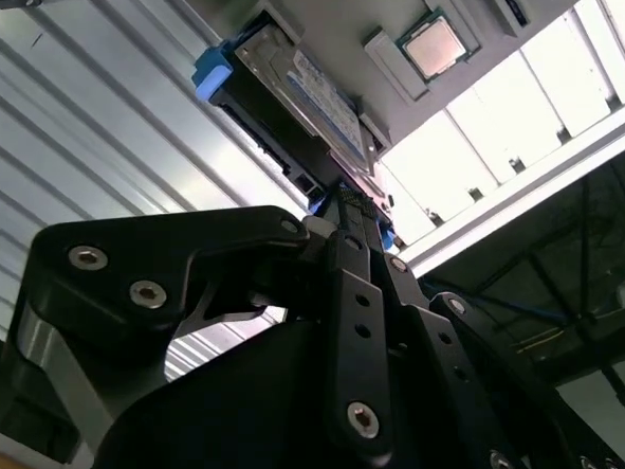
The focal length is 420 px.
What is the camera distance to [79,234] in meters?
0.078

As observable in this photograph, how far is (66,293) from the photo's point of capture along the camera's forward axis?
6.8cm

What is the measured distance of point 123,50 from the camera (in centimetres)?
31.1

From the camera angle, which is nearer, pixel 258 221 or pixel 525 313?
pixel 258 221

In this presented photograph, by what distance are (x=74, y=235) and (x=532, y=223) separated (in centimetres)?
141.2

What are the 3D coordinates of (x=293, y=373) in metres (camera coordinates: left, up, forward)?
(0.003, -0.025, 0.076)

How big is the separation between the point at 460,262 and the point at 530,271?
22.9 centimetres

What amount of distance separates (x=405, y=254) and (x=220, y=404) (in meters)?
0.348

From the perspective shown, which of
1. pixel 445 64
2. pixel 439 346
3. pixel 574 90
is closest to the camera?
pixel 439 346

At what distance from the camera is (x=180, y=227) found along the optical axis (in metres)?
0.093

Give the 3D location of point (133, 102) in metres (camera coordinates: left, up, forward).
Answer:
(0.140, 0.104, 0.331)

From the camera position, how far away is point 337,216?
142 millimetres

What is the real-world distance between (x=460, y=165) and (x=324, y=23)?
0.157m

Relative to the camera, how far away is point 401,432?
0.239 ft

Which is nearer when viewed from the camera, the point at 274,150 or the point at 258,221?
the point at 258,221

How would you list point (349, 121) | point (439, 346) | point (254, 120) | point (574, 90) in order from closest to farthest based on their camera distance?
point (439, 346), point (254, 120), point (349, 121), point (574, 90)

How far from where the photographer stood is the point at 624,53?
11.64 inches

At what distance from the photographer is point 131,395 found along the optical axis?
0.068 meters

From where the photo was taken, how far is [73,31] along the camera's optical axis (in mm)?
305

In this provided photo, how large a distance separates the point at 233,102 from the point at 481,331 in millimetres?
127

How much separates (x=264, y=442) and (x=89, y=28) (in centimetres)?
33.8

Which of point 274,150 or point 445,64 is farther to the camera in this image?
point 445,64

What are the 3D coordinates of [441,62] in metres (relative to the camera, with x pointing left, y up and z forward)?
(-0.089, 0.119, 0.288)
